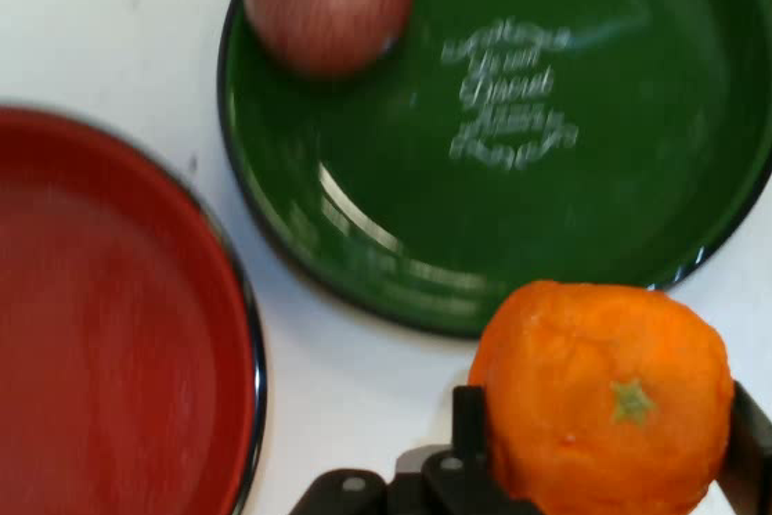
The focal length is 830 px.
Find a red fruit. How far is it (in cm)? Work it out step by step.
Pixel: (328, 6)
Edge pixels: (245, 13), (408, 13)
Span in pixels = 408 - 245 = 163 px
True span: about 6.4 cm
Depth = focal length * true span / span in pixels = 830 * 6.4 / 163 = 32.6 cm
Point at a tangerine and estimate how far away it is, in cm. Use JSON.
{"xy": [606, 410], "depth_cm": 15.4}
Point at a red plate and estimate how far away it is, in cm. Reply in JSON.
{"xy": [112, 392], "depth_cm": 35.0}
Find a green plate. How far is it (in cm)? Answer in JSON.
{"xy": [649, 198], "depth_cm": 34.5}
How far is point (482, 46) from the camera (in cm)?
36.5
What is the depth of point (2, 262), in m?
0.36
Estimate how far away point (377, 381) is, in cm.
34.5
